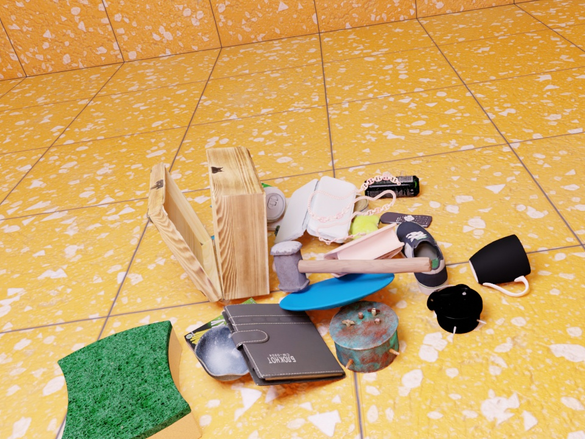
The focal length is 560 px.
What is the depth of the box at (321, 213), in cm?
128.8
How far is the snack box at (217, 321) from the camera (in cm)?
106.2
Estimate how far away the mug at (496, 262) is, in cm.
108.2
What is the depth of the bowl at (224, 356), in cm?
97.6
